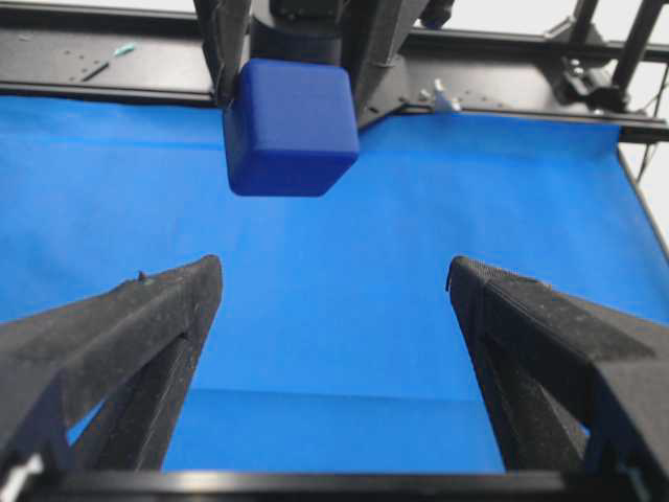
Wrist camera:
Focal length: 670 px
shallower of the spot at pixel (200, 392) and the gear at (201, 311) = not in the image
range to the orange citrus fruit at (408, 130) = not in the image
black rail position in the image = (104, 62)
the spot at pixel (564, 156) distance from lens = 65.4 cm
